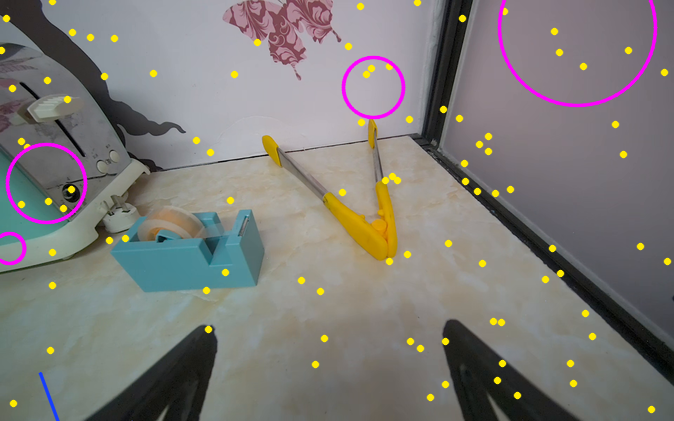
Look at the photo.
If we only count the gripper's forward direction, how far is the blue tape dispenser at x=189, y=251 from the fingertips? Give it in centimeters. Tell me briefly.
It's 10.5 centimeters.
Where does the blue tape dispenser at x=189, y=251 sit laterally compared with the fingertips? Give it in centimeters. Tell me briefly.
Estimate: 12.5 centimeters to the left.
